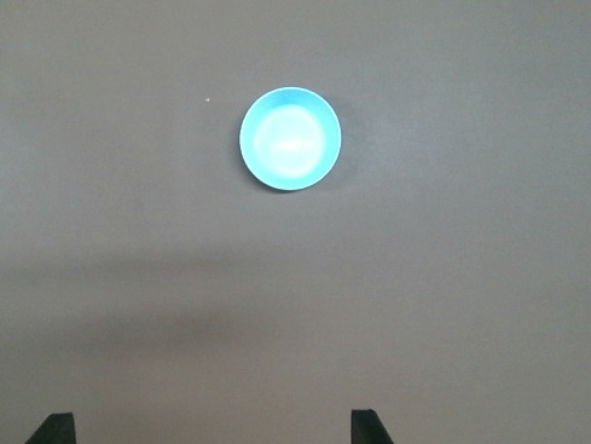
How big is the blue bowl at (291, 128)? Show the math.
Actual size ~ 12.5 cm
Edges: (290, 87), (290, 190)
Apparent size = 190 - 87 = 103 px
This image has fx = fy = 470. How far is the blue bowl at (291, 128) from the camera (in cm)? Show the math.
Distance from the camera = focal length * actual size / apparent size = 470 * 12.5 / 103 = 57.0 cm
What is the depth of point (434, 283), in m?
0.61
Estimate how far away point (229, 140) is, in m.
0.60
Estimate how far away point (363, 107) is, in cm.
58.5
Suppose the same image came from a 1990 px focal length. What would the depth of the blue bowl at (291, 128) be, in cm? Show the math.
Distance from the camera = focal length * actual size / apparent size = 1990 * 12.5 / 103 = 241.5 cm
